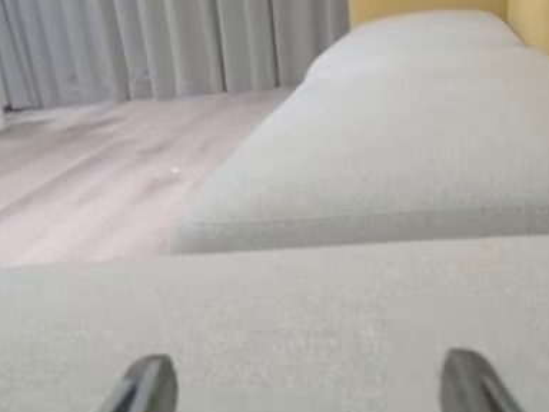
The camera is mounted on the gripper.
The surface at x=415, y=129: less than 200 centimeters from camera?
yep
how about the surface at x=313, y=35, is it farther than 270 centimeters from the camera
yep
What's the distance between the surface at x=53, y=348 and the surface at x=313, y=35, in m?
3.660 meters
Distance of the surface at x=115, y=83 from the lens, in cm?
418.5 centimeters
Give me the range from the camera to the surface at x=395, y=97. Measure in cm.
105.6 centimeters
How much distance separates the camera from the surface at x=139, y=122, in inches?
135.0 inches
